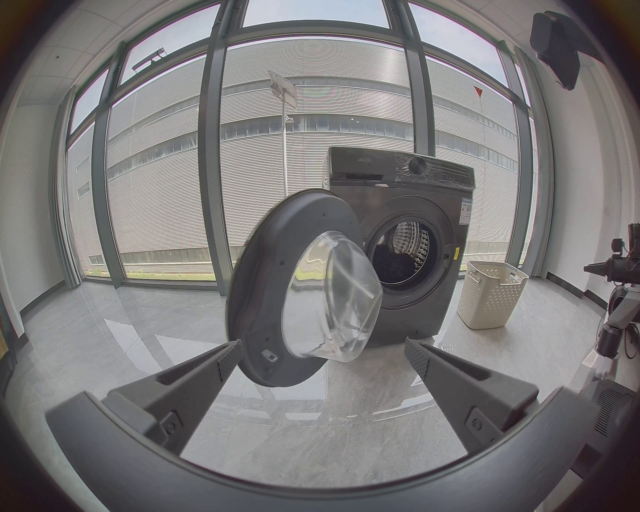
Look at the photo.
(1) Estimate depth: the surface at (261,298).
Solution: 22.4 centimetres
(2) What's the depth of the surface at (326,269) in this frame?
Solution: 31.5 centimetres
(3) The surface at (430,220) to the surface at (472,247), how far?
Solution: 126.4 centimetres
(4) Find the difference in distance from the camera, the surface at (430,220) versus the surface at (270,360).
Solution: 30.9 centimetres
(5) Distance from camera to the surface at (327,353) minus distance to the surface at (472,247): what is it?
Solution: -99.0 centimetres
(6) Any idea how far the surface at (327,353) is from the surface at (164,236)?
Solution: 161.6 centimetres
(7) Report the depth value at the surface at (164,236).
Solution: 116.4 centimetres
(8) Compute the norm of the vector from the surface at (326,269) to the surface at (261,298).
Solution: 13.3 centimetres
